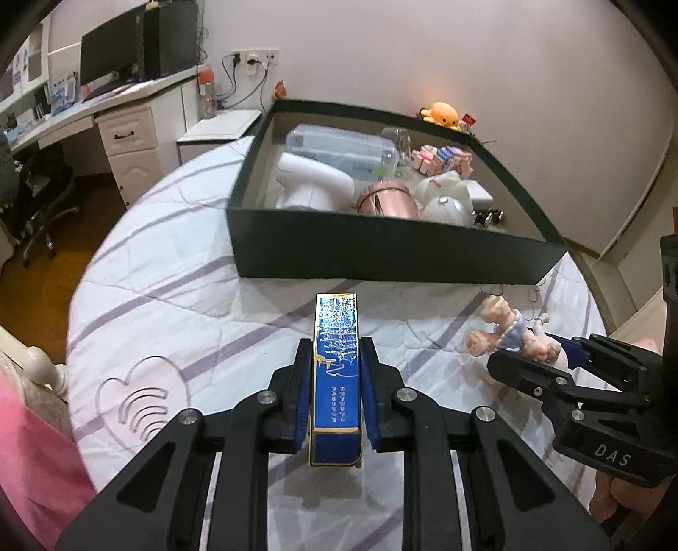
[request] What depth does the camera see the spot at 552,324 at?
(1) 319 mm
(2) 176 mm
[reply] 2
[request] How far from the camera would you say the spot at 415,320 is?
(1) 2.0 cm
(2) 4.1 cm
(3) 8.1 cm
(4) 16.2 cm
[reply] 4
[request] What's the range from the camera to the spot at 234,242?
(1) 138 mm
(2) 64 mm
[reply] 1
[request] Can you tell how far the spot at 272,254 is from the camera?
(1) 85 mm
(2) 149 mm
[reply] 2
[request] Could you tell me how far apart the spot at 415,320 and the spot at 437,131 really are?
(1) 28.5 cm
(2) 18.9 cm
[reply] 1
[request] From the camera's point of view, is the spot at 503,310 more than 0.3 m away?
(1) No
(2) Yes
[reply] 1
